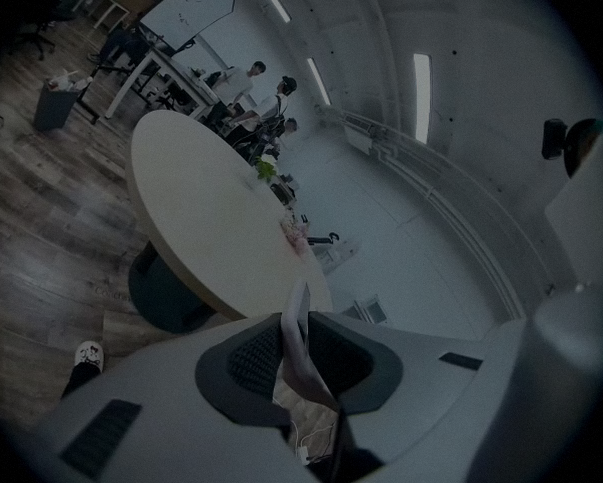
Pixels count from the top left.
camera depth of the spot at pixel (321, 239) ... 276cm
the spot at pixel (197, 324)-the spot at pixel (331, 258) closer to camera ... The spot at pixel (197, 324)
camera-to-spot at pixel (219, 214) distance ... 28cm
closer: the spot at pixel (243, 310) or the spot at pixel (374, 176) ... The spot at pixel (243, 310)
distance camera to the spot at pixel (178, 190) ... 20cm
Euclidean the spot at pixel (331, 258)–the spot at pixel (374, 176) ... 230cm
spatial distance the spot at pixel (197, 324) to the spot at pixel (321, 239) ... 232cm
